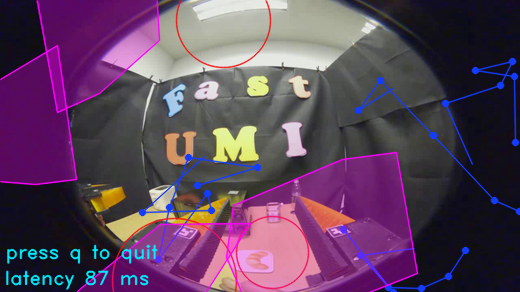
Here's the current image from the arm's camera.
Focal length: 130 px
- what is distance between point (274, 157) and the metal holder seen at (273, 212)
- approximately 48.0 cm
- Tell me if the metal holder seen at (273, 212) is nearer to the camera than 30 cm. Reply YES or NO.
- NO
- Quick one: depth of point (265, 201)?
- approximately 93.7 cm
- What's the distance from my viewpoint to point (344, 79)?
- approximately 81.8 cm
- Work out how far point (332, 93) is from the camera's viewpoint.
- approximately 101.8 cm
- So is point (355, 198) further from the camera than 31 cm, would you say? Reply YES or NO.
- YES
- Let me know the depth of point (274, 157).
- approximately 97.7 cm
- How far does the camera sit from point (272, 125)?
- approximately 102.4 cm
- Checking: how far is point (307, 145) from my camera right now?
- approximately 98.6 cm
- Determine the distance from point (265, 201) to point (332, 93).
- approximately 128.5 cm
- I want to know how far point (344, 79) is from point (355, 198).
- approximately 116.2 cm
